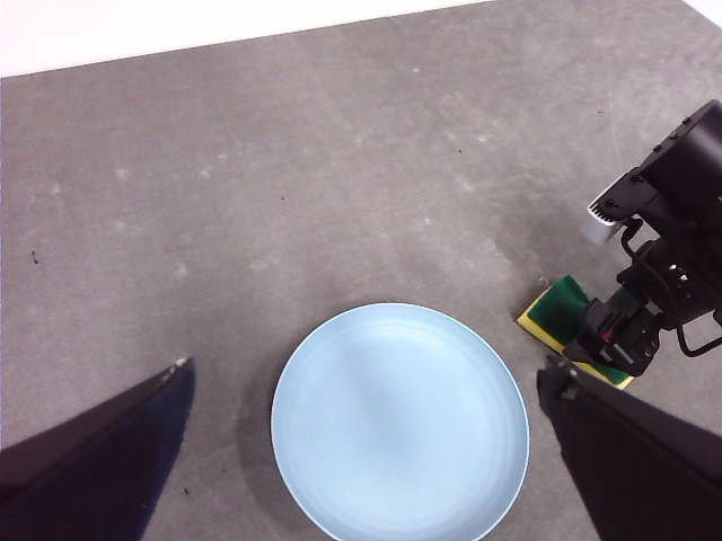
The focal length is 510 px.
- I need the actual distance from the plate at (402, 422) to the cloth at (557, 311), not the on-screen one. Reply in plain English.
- Roughly 17.5 centimetres.
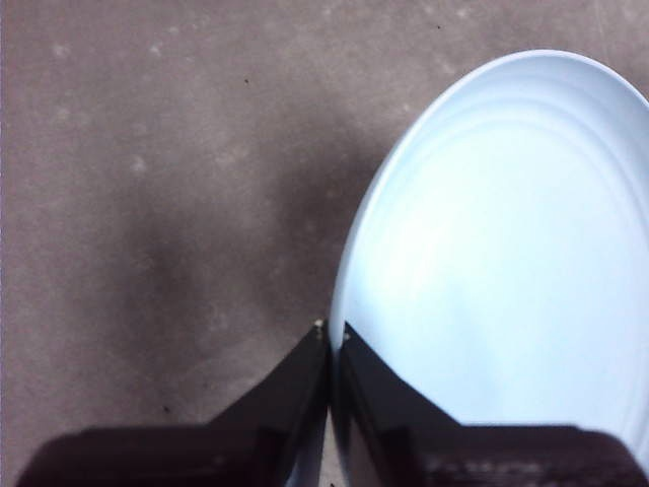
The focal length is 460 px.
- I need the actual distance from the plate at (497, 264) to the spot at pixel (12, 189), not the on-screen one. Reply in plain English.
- Roughly 37.3 centimetres.
